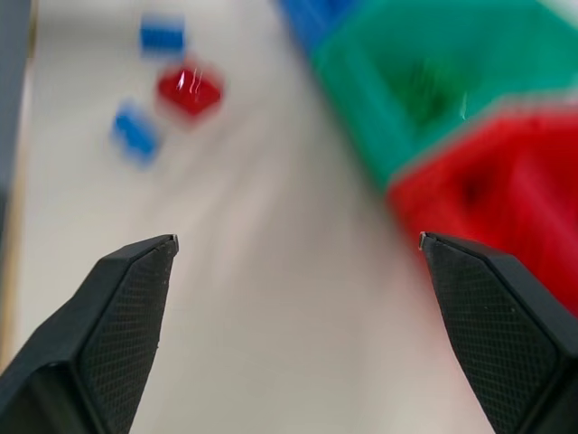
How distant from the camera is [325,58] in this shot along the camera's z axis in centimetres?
24.7

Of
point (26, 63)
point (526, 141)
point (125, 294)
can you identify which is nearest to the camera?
point (125, 294)

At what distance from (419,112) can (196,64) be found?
175 millimetres

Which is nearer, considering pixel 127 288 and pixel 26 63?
pixel 127 288

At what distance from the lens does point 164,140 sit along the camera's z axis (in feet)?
0.76

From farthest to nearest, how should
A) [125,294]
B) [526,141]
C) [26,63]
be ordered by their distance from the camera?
1. [26,63]
2. [526,141]
3. [125,294]

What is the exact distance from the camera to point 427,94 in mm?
256

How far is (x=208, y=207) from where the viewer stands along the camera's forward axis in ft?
0.68

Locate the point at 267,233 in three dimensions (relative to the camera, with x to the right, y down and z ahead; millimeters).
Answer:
(-9, 10, 201)

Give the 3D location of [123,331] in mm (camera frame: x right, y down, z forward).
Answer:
(-30, 22, 67)

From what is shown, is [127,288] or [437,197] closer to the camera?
[127,288]

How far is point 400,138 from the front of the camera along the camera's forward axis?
7.85 inches

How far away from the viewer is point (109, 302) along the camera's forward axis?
0.208ft

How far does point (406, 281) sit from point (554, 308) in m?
0.13

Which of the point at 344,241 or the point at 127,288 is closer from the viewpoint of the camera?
the point at 127,288

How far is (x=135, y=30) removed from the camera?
295 mm

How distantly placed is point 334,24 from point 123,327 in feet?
0.79

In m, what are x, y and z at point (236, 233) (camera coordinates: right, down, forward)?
(-0.027, 0.010, 0.199)

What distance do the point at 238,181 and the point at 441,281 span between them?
0.497 feet

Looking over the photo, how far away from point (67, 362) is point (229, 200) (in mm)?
162

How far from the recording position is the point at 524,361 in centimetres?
6.1

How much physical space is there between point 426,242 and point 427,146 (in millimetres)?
102

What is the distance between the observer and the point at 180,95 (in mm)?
233
